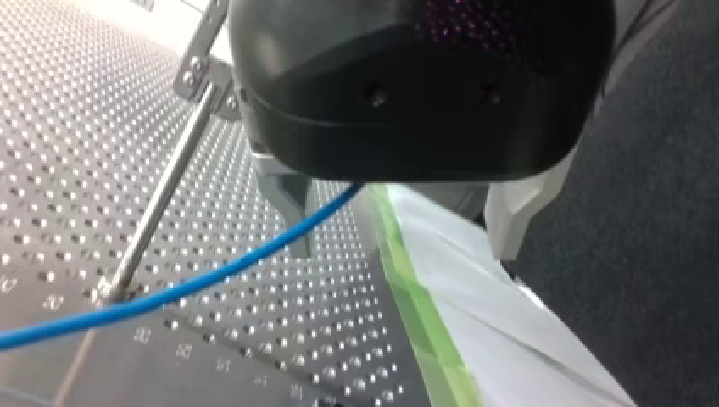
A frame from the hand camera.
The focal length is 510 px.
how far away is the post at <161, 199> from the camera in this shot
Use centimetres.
23.9 centimetres.

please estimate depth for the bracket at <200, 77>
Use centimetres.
21.9 centimetres.

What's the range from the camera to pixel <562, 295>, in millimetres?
786 millimetres.

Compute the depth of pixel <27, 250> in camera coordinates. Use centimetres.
24.6 centimetres.

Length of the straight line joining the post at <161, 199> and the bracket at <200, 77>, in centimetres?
6.0 centimetres.

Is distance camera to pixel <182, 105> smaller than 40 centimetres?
No.

